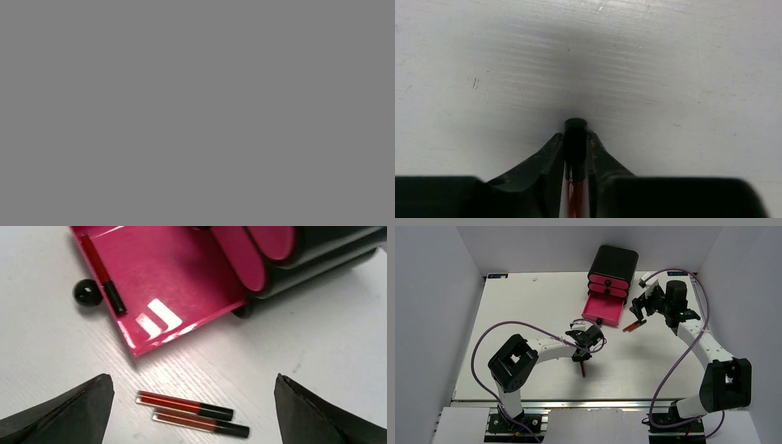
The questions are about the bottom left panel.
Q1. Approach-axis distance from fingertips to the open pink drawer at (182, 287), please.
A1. 7.8 in from the fingertips.

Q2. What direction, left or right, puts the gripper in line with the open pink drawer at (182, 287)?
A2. left

